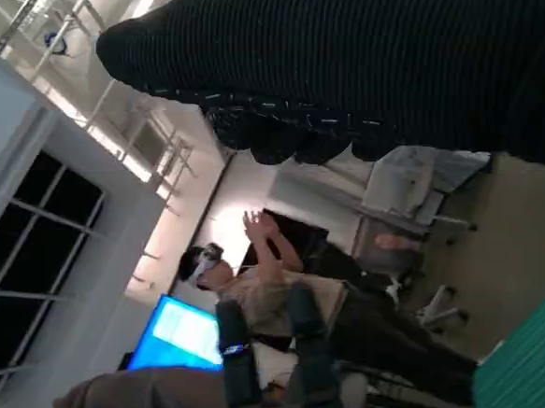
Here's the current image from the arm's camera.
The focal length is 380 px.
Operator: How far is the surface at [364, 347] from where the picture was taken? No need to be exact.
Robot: 5 ft.
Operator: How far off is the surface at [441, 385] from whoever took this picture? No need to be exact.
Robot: 5 ft.
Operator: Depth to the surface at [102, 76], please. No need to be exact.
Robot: 9 ft.
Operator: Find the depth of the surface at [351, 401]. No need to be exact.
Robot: 5 ft.
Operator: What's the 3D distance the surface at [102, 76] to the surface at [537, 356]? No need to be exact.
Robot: 10 ft.
